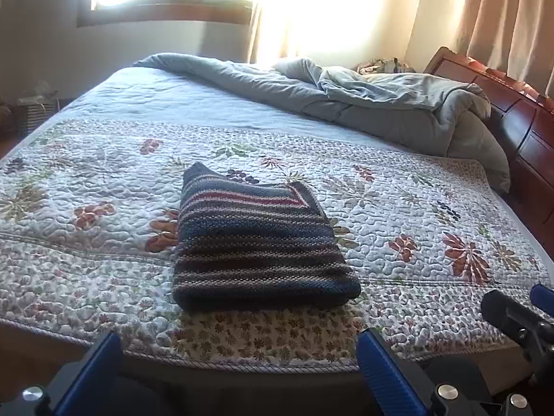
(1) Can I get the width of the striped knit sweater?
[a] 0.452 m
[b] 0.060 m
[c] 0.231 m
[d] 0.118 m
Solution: [c] 0.231 m
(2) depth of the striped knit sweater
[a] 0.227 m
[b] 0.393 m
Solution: [b] 0.393 m
